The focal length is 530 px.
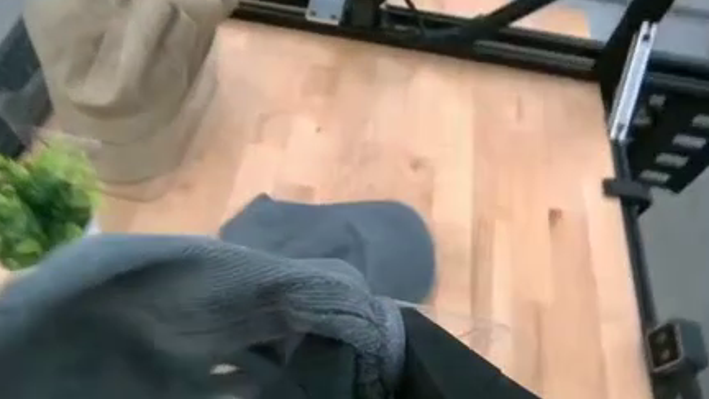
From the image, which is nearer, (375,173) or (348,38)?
(375,173)

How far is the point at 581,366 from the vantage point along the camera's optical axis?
0.548 m

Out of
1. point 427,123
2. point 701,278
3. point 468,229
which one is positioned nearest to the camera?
point 468,229

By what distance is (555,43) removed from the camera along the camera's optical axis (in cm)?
83.7

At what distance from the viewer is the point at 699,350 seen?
0.515m

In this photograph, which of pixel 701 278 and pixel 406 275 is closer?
pixel 406 275

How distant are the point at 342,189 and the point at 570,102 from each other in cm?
37.8

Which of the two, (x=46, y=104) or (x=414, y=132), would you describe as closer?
(x=46, y=104)

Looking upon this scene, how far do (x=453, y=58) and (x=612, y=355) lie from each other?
18.45 inches

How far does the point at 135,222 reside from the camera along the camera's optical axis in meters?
0.574

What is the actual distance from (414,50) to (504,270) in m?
0.377

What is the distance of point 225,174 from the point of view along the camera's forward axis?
63.1 centimetres

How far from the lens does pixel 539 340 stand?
559mm

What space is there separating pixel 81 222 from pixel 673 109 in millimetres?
829

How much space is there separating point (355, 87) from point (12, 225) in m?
0.476

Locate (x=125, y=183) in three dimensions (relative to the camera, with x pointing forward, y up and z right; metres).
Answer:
(0.600, 0.019, -0.266)

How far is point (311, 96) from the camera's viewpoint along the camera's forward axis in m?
0.731

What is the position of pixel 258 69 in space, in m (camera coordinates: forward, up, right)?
(0.749, 0.181, -0.136)

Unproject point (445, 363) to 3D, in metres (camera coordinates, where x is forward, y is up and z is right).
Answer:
(0.078, -0.024, 0.013)

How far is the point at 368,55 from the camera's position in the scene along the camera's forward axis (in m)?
0.799

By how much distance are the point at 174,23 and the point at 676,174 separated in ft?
2.742

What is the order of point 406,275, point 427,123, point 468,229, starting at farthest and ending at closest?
point 427,123, point 468,229, point 406,275

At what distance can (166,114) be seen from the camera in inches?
22.29
